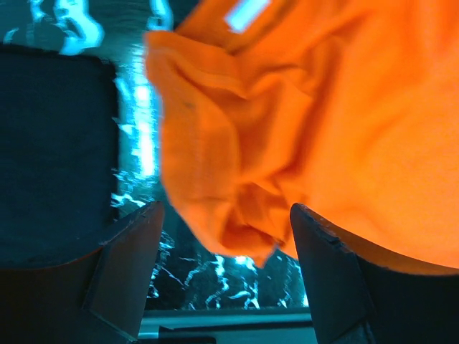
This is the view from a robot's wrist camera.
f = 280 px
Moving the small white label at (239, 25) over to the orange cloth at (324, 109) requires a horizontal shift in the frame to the right.
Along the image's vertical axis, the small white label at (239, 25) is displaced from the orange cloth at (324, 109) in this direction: up.
